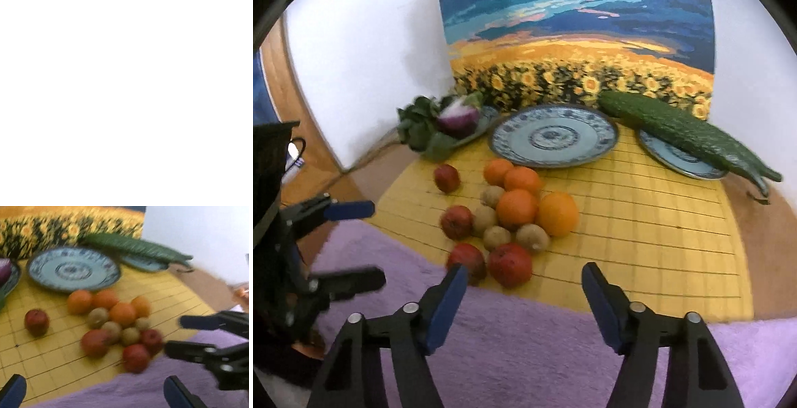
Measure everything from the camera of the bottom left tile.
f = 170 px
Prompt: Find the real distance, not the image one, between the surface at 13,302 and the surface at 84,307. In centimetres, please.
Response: 11.2 centimetres

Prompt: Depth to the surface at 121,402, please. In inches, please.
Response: 5.5 inches

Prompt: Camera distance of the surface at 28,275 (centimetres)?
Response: 23.7 centimetres

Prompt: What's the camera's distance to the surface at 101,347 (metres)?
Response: 0.166 metres

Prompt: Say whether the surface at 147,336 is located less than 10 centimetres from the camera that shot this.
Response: nope

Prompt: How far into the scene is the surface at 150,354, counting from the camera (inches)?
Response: 7.4 inches

